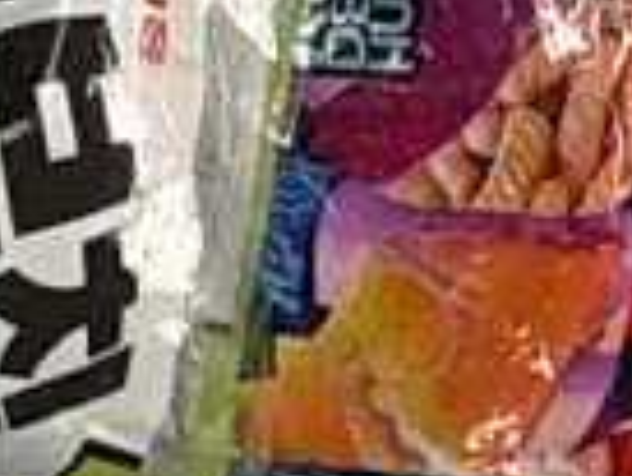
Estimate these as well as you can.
Say the depth of the surface at (x=459, y=57).
20.7 centimetres
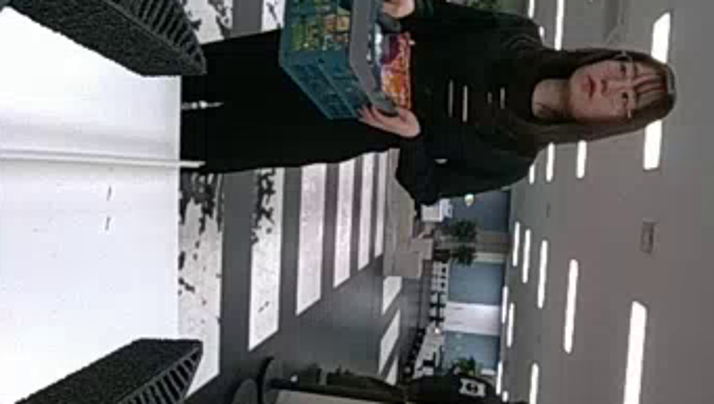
Say the depth of the surface at (x=604, y=5).
546.5 centimetres
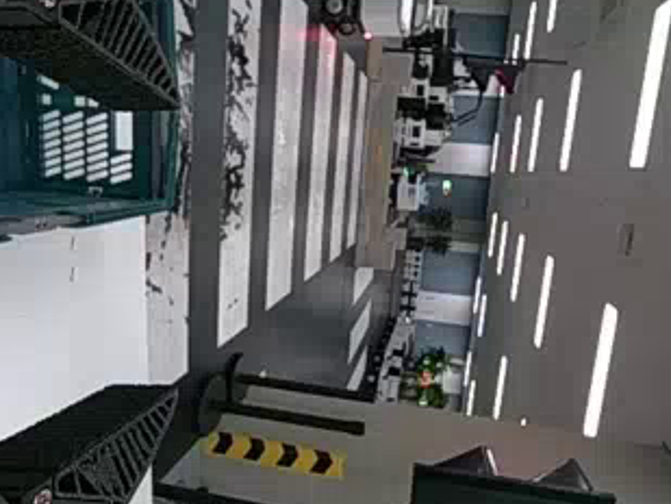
Say the depth of the surface at (x=470, y=164).
1399.5 centimetres
